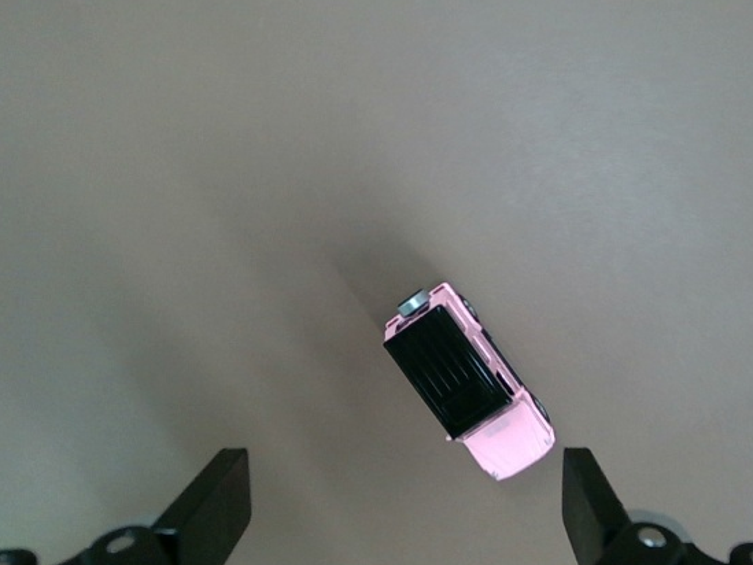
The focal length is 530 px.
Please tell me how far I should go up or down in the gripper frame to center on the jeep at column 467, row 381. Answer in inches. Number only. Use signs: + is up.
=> -0.8
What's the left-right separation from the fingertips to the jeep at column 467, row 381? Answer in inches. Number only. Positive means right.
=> 1.0
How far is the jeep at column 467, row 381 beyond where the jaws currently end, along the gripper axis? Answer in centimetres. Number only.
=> 13.8
